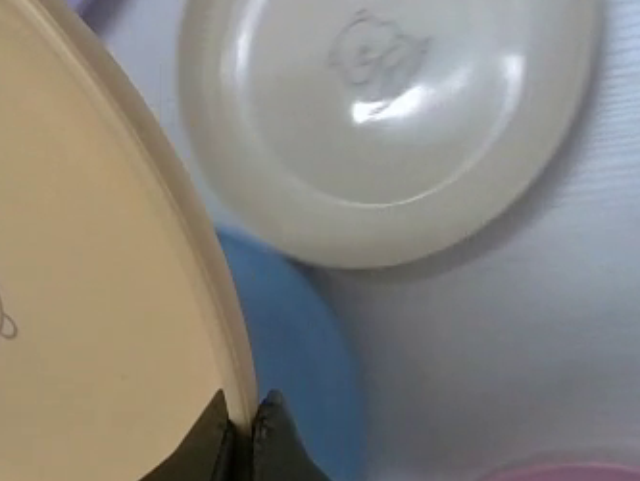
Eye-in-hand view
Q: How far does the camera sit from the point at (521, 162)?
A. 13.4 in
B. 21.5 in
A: A. 13.4 in
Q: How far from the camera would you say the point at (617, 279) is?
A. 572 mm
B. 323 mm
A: B. 323 mm
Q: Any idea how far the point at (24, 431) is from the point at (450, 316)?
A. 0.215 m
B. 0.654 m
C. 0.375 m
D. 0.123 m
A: A. 0.215 m
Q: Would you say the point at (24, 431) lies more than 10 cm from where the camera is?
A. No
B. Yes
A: B. Yes
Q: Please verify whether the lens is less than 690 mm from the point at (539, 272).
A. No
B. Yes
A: B. Yes
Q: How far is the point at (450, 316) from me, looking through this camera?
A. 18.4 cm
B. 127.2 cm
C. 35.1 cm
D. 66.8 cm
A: C. 35.1 cm
